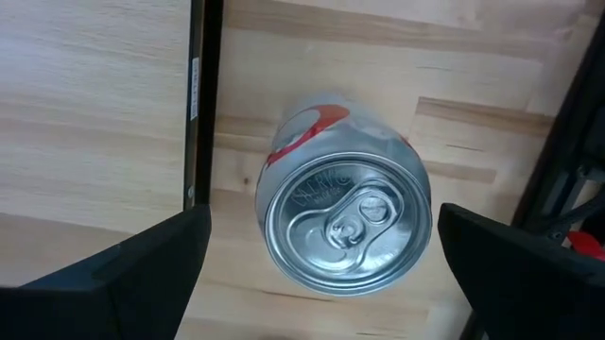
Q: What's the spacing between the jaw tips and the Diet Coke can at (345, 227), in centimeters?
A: 0.8 cm.
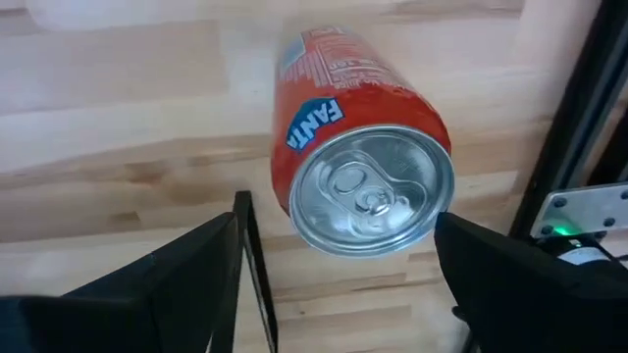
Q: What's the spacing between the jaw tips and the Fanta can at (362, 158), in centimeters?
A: 2.6 cm.
